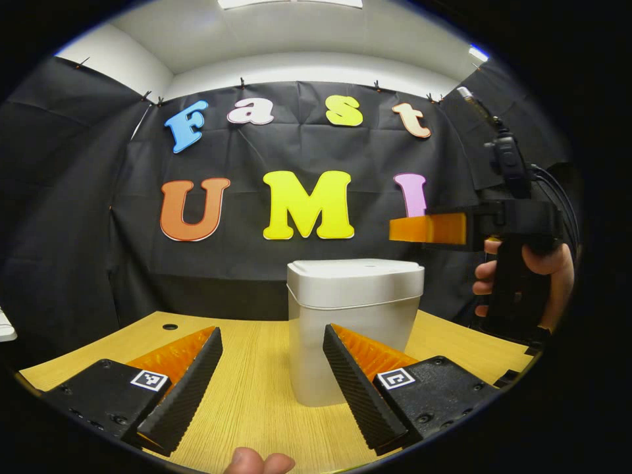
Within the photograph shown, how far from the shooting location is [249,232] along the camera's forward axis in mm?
714

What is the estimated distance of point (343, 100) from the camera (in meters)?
0.827

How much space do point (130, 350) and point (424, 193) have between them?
1143 millimetres

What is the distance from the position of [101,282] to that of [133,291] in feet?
0.513

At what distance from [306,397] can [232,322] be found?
44.3 cm

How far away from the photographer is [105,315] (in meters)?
0.451

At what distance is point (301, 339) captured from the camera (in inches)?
9.21

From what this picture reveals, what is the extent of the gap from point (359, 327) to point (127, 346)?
52.8cm

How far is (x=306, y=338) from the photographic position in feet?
0.752

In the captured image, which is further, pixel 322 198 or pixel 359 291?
pixel 322 198

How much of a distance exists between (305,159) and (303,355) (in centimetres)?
74.9

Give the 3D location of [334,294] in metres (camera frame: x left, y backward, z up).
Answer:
(-0.022, -0.225, -0.072)

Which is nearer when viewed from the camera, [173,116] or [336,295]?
[336,295]

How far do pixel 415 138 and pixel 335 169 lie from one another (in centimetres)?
47.3

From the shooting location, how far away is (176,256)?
64.6 centimetres

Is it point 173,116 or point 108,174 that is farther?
point 173,116

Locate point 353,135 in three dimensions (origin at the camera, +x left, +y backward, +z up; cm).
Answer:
(-18.2, -81.2, 49.7)

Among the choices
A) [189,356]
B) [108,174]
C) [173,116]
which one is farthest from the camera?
[173,116]

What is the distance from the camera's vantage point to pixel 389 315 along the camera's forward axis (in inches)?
9.54

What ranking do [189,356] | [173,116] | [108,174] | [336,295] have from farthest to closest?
[173,116], [108,174], [336,295], [189,356]

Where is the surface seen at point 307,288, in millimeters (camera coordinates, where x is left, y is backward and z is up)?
(9, -233, -66)

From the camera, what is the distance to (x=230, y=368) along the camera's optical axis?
332 millimetres

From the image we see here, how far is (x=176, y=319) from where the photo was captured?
52.7cm
